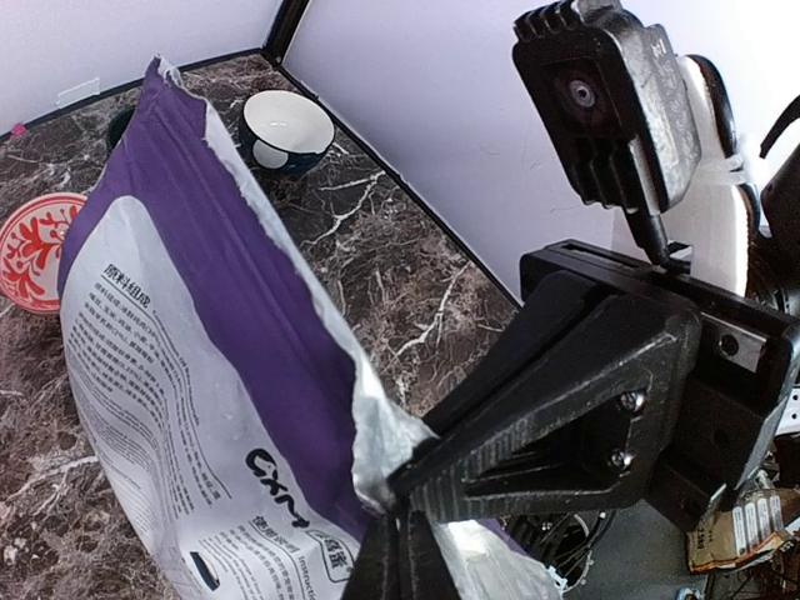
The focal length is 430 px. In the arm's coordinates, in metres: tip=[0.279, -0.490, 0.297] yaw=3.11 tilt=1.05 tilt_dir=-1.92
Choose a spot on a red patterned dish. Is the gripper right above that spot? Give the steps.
Red patterned dish: at (31, 236)
Where the gripper would land: (235, 528)
Error right in the picture: about -0.233 m
Error up in the picture: about 0.198 m
Picture right, in the arm's axes = (cos(yaw), sin(yaw)) = (cos(3.11), sin(3.11)) = (-1.000, 0.032)
Picture up, in the arm's axes = (-sin(yaw), cos(yaw)) = (-0.032, -1.000)
Move = error right * picture right + error up * picture up = -0.233 * (-1.000, 0.032) + 0.198 * (-0.032, -1.000) = (0.227, -0.205) m
Goal = tip + move = (0.279, -0.490) + (0.227, -0.205) = (0.506, -0.695) m
Distance to move = sqrt(0.227^2 + (-0.205)^2) = 0.306 m
Lined up (within 0.02 m)? 0.306 >= 0.02, so no
